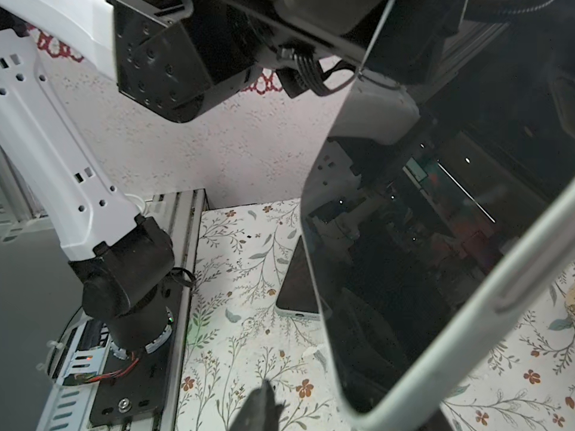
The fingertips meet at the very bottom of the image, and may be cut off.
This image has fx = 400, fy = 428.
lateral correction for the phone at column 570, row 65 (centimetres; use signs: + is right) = 3.2
